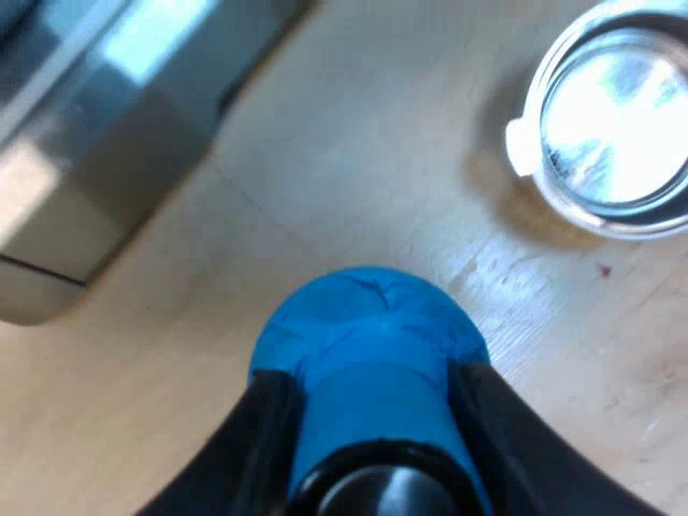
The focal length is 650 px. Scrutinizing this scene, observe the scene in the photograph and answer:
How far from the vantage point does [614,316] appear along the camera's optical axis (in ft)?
0.683

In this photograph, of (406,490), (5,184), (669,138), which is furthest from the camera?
(669,138)

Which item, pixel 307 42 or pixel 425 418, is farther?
pixel 307 42

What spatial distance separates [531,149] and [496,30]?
61 millimetres

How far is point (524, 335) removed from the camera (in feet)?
0.685

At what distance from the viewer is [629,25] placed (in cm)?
17.9

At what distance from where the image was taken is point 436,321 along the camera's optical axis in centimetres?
13.0

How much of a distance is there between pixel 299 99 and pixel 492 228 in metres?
0.076

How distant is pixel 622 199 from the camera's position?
190 mm

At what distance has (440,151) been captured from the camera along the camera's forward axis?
8.33 inches

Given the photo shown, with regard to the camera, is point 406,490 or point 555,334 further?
point 555,334

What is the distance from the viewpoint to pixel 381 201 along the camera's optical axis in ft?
0.694

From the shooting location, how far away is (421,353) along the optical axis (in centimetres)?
12.0

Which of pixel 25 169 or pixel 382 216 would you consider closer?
pixel 25 169

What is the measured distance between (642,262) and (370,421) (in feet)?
0.511

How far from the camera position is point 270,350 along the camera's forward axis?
0.431 feet

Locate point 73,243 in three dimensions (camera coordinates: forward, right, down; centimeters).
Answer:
(17.5, -7.5, -0.8)

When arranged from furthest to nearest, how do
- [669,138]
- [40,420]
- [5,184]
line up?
[40,420] > [669,138] > [5,184]

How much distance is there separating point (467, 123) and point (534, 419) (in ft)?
0.450

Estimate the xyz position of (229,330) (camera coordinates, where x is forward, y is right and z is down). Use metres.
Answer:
(0.211, -0.040, 0.018)

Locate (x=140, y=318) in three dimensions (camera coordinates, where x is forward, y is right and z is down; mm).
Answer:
(212, -69, 14)

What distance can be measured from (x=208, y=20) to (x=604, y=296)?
14.3 centimetres

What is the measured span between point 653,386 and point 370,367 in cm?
13.8
